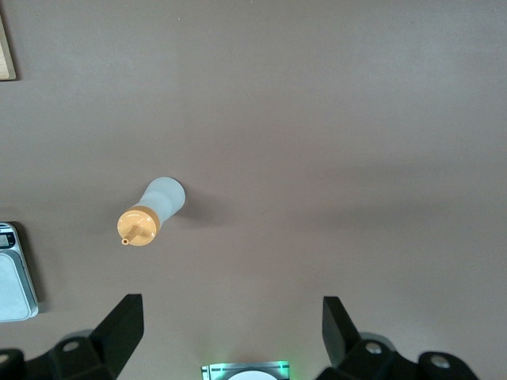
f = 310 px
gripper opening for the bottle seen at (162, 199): 4 centimeters
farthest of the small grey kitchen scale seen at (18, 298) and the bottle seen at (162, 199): the small grey kitchen scale
